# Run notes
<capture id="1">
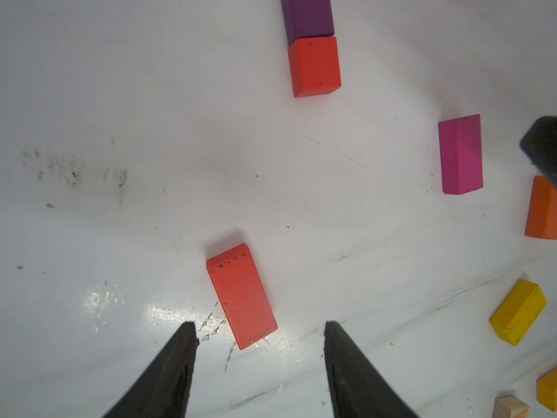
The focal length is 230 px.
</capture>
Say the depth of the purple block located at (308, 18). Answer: 14.8cm
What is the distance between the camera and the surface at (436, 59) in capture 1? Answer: 20.3cm
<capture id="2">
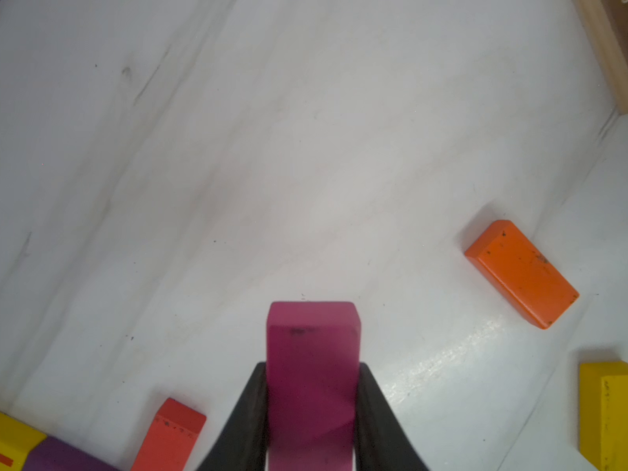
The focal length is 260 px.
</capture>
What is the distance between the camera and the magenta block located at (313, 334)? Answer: 7.7cm
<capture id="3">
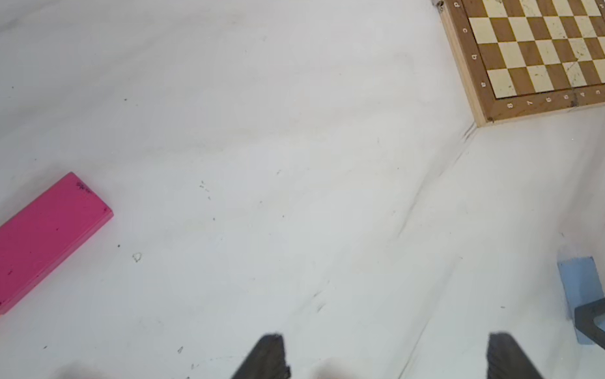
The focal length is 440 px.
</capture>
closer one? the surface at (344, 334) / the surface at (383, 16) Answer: the surface at (344, 334)
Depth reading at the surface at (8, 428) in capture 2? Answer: 17.4cm
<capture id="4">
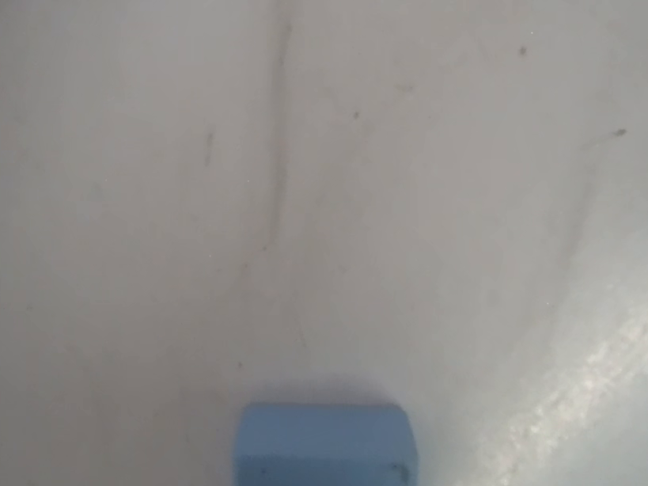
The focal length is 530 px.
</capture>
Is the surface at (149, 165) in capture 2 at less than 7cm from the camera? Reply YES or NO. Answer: NO
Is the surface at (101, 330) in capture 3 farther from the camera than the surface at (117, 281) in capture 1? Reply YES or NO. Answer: YES
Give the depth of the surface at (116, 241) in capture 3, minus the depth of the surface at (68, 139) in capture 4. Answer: 18.9cm
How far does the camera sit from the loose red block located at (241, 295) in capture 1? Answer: 15.4cm
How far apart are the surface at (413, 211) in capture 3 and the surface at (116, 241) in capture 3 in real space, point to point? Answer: 18.9cm
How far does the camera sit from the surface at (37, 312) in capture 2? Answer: 17.3cm
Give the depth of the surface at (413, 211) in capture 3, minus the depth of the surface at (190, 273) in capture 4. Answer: 23.8cm
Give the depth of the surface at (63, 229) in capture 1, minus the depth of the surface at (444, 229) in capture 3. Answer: -20.0cm
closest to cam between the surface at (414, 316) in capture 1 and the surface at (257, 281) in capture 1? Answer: the surface at (257, 281) in capture 1
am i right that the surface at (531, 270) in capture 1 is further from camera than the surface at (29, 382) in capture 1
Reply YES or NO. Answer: YES
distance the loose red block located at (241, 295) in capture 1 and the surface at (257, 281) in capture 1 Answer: 1.3cm
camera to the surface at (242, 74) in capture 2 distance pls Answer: 16.2cm
